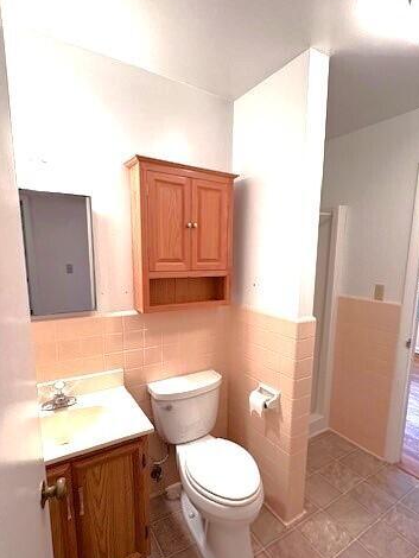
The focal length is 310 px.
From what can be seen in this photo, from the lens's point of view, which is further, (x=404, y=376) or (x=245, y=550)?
(x=404, y=376)

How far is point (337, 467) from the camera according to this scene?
2.01 meters

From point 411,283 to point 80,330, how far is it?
2001 millimetres

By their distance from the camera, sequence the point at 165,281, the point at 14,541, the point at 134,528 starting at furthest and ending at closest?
1. the point at 165,281
2. the point at 134,528
3. the point at 14,541

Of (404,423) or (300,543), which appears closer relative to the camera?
(300,543)

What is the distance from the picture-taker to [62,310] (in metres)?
1.47

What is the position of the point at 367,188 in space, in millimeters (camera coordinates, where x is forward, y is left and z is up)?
(2194, -1135, 637)

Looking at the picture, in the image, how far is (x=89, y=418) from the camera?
1439 mm

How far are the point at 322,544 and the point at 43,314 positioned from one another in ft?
5.93

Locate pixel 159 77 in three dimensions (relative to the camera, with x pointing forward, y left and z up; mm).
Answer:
(1679, 248, 1017)

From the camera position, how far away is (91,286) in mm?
1549

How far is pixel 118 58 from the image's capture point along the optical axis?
157cm

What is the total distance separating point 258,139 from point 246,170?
0.17 m

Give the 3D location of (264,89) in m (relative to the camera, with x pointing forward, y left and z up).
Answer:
(1.68, -0.29, 0.98)

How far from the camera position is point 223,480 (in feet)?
4.38

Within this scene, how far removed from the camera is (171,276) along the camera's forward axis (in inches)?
62.6

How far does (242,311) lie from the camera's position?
6.11 ft

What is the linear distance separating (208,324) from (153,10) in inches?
57.3

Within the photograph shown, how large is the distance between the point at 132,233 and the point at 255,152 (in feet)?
2.67

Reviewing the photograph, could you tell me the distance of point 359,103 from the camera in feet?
6.22

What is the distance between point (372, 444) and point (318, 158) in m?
2.03

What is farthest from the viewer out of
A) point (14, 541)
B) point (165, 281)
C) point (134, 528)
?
point (165, 281)

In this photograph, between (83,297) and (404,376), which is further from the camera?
(404,376)
